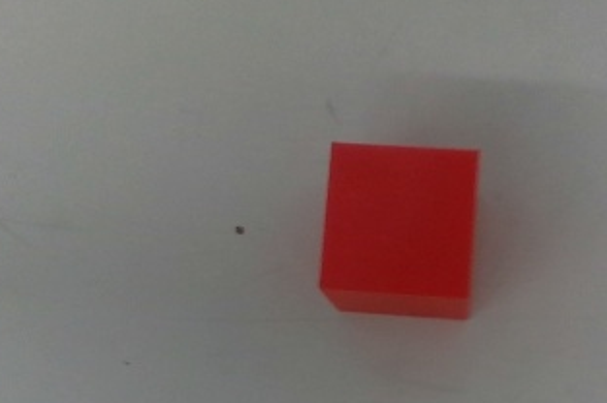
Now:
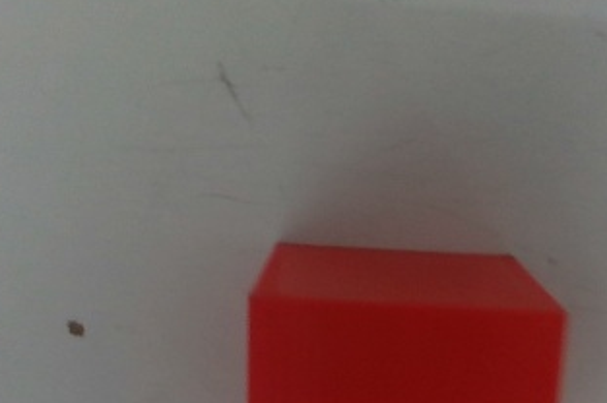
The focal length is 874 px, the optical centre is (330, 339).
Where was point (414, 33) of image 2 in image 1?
[425, 86]
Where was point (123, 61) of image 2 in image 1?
[281, 99]
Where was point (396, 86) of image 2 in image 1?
[416, 110]
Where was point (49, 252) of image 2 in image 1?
[232, 190]
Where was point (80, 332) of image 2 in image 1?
[241, 232]
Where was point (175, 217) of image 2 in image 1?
[299, 173]
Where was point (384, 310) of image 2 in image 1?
[394, 152]
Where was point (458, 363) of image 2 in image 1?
[428, 177]
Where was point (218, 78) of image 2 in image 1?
[326, 107]
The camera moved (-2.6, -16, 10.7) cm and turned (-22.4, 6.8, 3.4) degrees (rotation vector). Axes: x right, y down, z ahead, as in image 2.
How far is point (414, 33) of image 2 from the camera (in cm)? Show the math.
Same point in image 1: (425, 86)
Lens distortion: small
Corrected for the turn = (425, 86) rotated by (22.4, -6.8, -3.4) degrees = (299, -358)
Shift in y = -358 - 33 = -391 px
Pixels from centre = -358 - 339 = -697 px
Depth = (focal length * move down - pixels from centre * move ahead) / shift = (874 * (-16) - (-697) * 10.7) / (-391) = (-13984 - (-7457.9)) / (-391) = -6526.1 / (-391) = 16.7 cm
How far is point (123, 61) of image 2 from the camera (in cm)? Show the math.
Same point in image 1: (281, 99)
Lens distortion: small
Corrected for the turn = (281, 99) rotated by (22.4, -6.8, -3.4) degrees = (122, -339)
Shift in y = -339 - 61 = -400 px
Pixels from centre = -339 - 339 = -678 px
Depth = (focal length * move down - pixels from centre * move ahead) / shift = (874 * (-16) - (-678) * 10.7) / (-400) = (-13984 - (-7254.6)) / (-400) = -6729.4 / (-400) = 16.8 cm
